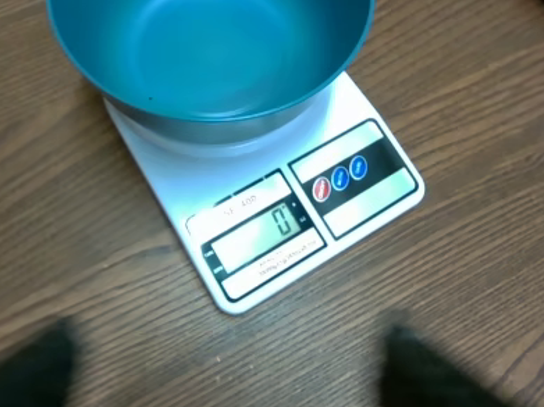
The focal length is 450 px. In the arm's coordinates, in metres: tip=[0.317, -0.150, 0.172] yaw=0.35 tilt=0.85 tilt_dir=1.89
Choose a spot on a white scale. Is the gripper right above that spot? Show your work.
White scale: at (276, 231)
Going straight down, the gripper lands at: (223, 359)
Gap right in the image ≈ 0.031 m
Gap up in the image ≈ 0.072 m
Image right, in the arm's axes = (cos(yaw), sin(yaw)) = (cos(0.35), sin(0.35)) = (0.939, 0.343)
Image up, in the arm's axes = (-sin(yaw), cos(yaw)) = (-0.343, 0.939)
Move = gap right * image right + gap up * image up = 0.031 * (0.939, 0.343) + 0.072 * (-0.343, 0.939) = (0.004, 0.078) m
New position = tip + move = (0.317, -0.150) + (0.004, 0.078) = (0.321, -0.072) m
Distance to move = sqrt(0.004^2 + 0.078^2) = 0.078 m
Lined up (within 0.02 m)? 0.078 >= 0.02, so no
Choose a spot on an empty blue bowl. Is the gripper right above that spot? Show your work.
Empty blue bowl: at (206, 21)
Going straight down, the gripper lands at: (223, 359)
Gap right in the image ≈ -0.015 m
Gap up in the image ≈ 0.204 m
Image right, in the arm's axes = (cos(yaw), sin(yaw)) = (cos(0.35), sin(0.35)) = (0.939, 0.343)
Image up, in the arm's axes = (-sin(yaw), cos(yaw)) = (-0.343, 0.939)
Move = gap right * image right + gap up * image up = -0.015 * (0.939, 0.343) + 0.204 * (-0.343, 0.939) = (-0.084, 0.186) m
New position = tip + move = (0.317, -0.150) + (-0.084, 0.186) = (0.233, 0.036) m
Distance to move = sqrt((-0.084)^2 + 0.186^2) = 0.204 m
Lined up (within 0.02 m)? 0.204 >= 0.02, so no
